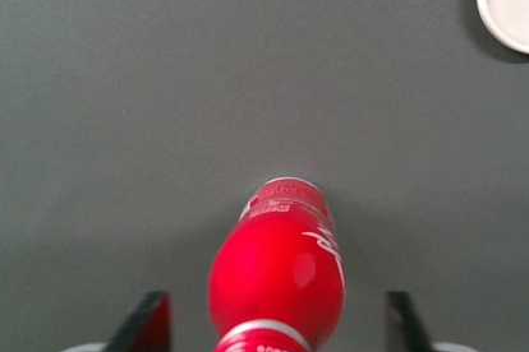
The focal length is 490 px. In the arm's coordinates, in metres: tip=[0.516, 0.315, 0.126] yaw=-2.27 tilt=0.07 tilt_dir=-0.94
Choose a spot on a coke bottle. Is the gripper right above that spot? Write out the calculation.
Coke bottle: pixel (275, 305)
Where the gripper would land: (271, 309)
Error right in the picture ≈ 0.002 m
Error up in the picture ≈ 0.006 m
Picture right, in the arm's axes = (cos(yaw), sin(yaw)) = (cos(-2.27), sin(-2.27)) = (-0.644, -0.765)
Picture up, in the arm's axes = (-sin(yaw), cos(yaw)) = (0.765, -0.644)
Move = error right × picture right + error up × picture up = 0.002 × (-0.644, -0.765) + 0.006 × (0.765, -0.644) = (0.003, -0.005) m
Goal = tip + move = (0.516, 0.315) + (0.003, -0.005) = (0.519, 0.310) m
Distance to move = √(0.003² + (-0.005)²) = 0.006 m
Lined up (within 0.02 m)? 0.006 < 0.02, so yes
